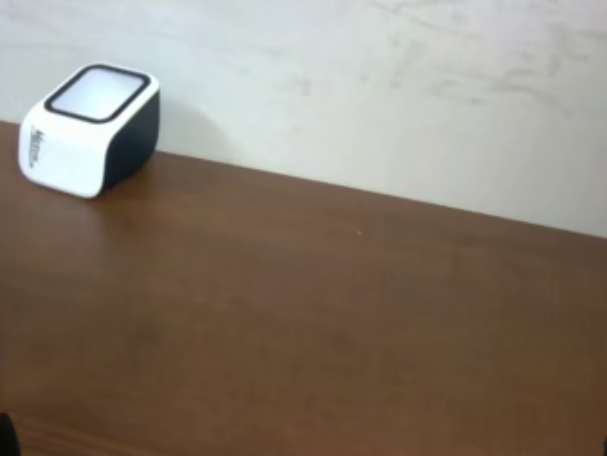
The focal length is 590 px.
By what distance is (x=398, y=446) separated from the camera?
0.32 m

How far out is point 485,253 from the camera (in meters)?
0.55

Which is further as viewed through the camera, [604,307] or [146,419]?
[604,307]

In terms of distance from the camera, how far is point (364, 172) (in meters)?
0.63

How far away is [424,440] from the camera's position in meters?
0.33

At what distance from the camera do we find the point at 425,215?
1.986 feet

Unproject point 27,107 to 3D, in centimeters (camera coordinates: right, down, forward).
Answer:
(-30.9, -13.5, 65.0)

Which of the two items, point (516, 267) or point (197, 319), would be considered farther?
point (516, 267)

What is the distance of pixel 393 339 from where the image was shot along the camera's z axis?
410 mm

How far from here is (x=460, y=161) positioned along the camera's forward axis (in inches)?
24.00

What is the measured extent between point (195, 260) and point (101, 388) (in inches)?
6.00

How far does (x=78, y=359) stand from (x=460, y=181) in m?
0.42

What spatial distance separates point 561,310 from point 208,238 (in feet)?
0.98

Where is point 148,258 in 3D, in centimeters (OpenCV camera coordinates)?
(-12.1, 2.4, 45.5)

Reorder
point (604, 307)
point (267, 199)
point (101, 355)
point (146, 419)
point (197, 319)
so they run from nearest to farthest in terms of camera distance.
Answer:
point (146, 419)
point (101, 355)
point (197, 319)
point (604, 307)
point (267, 199)

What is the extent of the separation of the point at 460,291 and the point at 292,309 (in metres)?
0.15

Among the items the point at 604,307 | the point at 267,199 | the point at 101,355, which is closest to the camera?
the point at 101,355

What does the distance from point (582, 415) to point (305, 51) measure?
402 mm

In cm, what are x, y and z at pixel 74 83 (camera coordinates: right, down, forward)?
(-21.9, -13.7, 55.7)

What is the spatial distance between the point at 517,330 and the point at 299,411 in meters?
0.20

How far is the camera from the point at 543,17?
1.767 ft

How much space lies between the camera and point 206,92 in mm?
615

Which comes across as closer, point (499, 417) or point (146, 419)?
point (146, 419)
